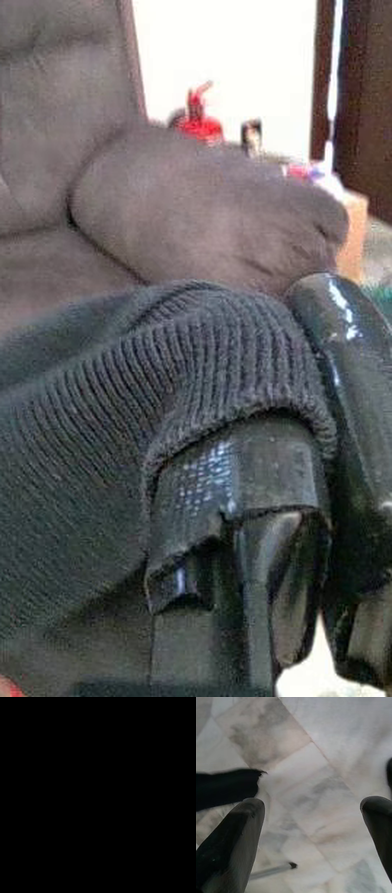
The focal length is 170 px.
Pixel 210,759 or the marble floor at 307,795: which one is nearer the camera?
The marble floor at 307,795 is in front.
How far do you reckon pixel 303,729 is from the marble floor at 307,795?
Estimated: 0.263 meters.
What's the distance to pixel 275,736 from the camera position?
The depth is 0.698 meters.
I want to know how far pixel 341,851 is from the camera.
Estimated at 0.678 meters.
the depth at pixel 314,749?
The camera is 0.643 meters from pixel 314,749.
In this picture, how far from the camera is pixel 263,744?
0.728 meters from the camera.
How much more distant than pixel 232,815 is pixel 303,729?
Something like 0.570 meters.
